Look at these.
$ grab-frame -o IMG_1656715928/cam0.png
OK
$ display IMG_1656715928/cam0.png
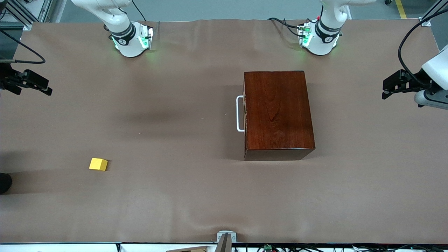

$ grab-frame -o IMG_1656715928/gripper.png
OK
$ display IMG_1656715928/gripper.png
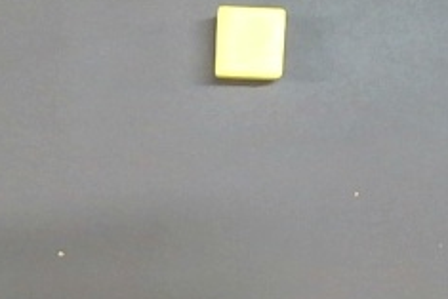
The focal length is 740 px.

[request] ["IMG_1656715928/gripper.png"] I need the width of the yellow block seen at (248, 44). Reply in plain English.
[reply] Side to side, the width of the yellow block seen at (248, 44) is about 5.1 cm.
